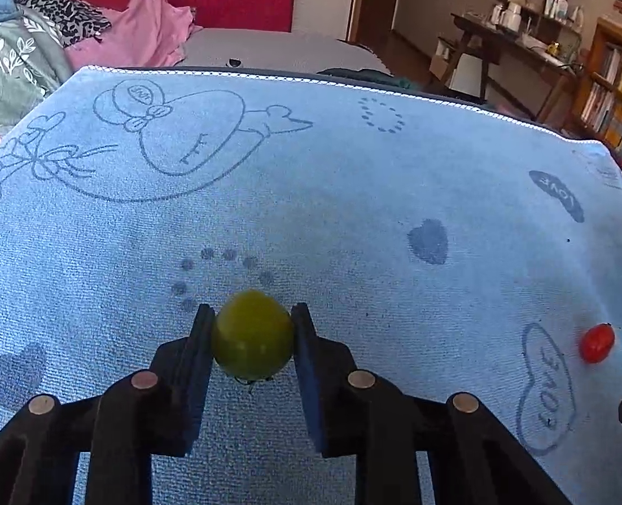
(1) what depth is pixel [297, 8] at
Measure in millimeters.
Solution: 2514 mm
(2) Would the desk seen at [509, 44] be farther from the viewpoint than the blue towel seen at [312, 190]? Answer yes or no.
Solution: Yes
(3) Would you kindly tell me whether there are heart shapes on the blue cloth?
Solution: Yes, there are heart shapes on the blue cloth.
(4) Could you estimate how far the green tomato seen at [253, 333] is from the camera, in millimeters?
Solution: 102 mm
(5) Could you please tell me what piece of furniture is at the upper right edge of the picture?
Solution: A bookshelf with books
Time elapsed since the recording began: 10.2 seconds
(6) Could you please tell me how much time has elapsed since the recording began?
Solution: 10.2 seconds
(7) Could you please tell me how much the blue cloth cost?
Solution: I can't tell its price from the photo.
